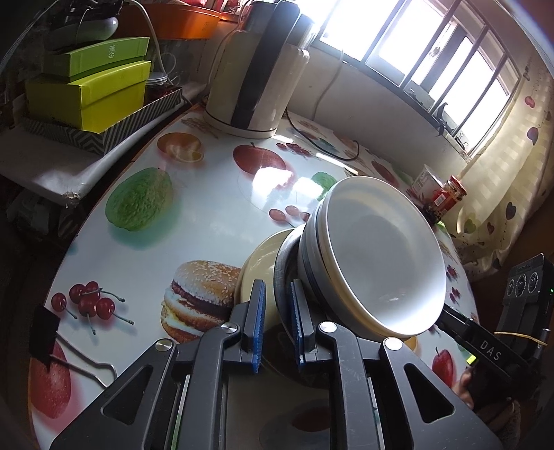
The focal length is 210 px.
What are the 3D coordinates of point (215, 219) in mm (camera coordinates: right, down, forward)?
(-61, -12, 211)

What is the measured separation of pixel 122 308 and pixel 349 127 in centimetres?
65.2

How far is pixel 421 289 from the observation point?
0.126 metres

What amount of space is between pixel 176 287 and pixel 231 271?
0.171ft

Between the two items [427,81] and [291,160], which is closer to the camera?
[291,160]

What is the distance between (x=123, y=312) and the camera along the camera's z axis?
0.126 m

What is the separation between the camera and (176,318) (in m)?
0.143

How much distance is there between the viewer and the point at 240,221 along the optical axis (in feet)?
0.729

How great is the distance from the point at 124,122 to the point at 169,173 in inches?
4.65

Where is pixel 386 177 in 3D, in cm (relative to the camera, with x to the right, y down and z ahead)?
(28.9, -14.4, 49.0)

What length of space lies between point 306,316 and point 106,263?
0.554 feet

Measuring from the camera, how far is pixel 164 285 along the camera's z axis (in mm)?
154

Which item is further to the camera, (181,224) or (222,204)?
(222,204)

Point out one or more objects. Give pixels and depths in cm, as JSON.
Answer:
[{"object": "kettle", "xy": [256, 70], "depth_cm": 23.3}, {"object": "metal plate", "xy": [282, 277], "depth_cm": 12.2}]

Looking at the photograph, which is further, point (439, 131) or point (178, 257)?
point (439, 131)

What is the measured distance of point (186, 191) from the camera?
217mm

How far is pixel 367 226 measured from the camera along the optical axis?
0.151 m

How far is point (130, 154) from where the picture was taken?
0.244 metres
